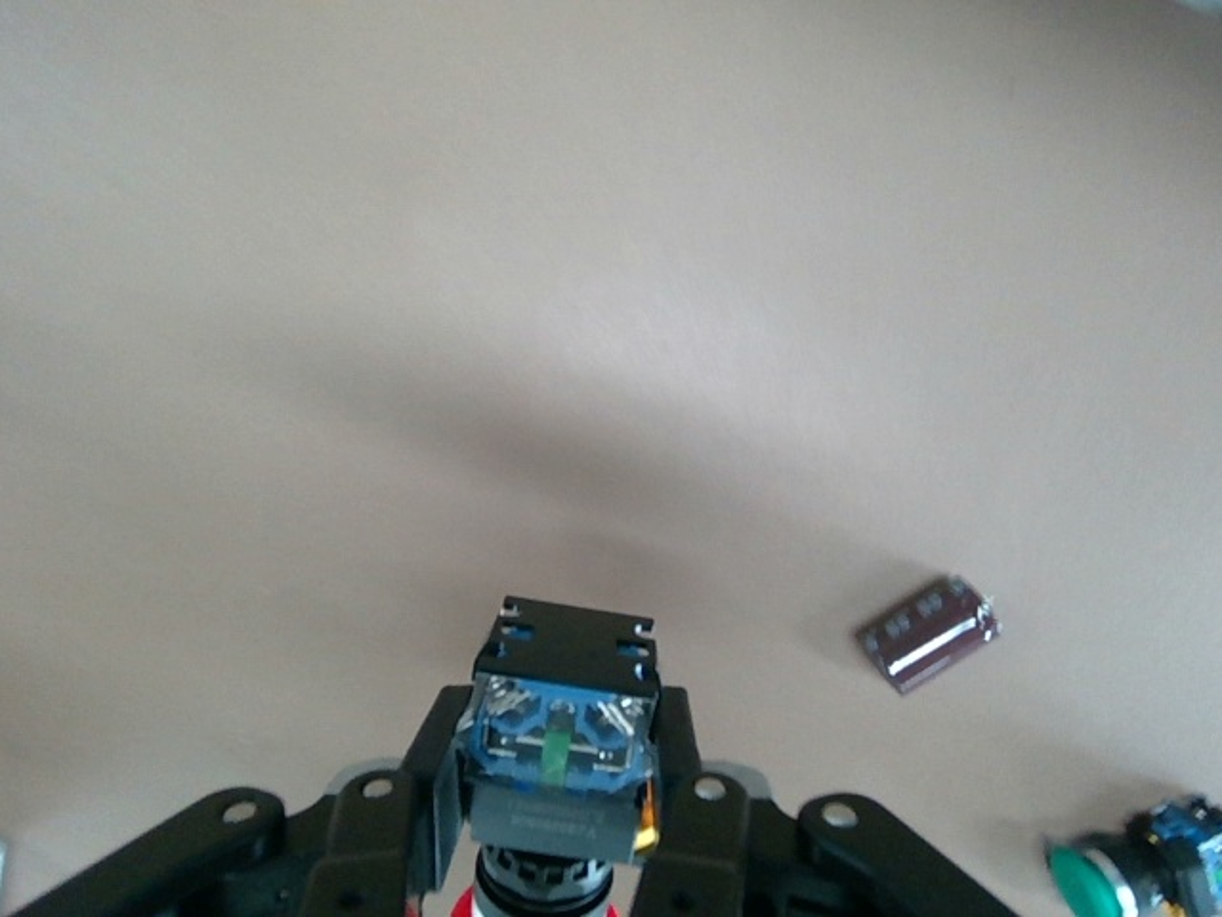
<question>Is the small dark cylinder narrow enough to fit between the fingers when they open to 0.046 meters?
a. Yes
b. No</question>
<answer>a.</answer>
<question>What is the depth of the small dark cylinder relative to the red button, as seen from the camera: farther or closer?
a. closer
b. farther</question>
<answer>b.</answer>
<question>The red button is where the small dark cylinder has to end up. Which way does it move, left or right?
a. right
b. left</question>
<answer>b.</answer>
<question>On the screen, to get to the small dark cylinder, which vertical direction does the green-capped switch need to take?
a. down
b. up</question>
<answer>b.</answer>
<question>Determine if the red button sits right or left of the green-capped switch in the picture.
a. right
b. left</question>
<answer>b.</answer>
